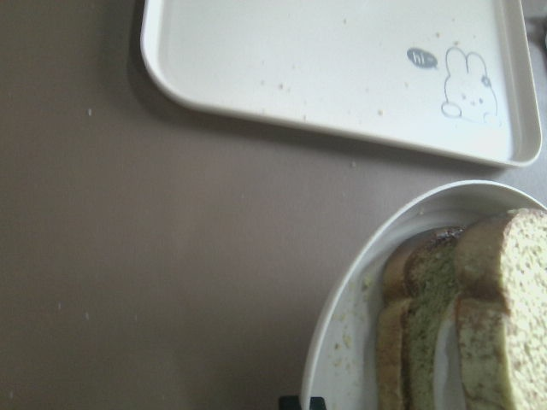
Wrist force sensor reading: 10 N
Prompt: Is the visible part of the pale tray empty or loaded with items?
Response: Empty of items

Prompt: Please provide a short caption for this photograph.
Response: Sliced bread rests in a pale bowl near a tray on a brownish surface.

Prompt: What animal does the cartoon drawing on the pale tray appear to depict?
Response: The drawing appears to depict a rabbit.

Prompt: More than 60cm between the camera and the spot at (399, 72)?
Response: no

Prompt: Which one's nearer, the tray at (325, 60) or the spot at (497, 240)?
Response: the spot at (497, 240)

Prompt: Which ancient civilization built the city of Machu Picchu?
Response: Machu Picchu was built by the Inca civilization.

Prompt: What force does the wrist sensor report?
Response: 10 N

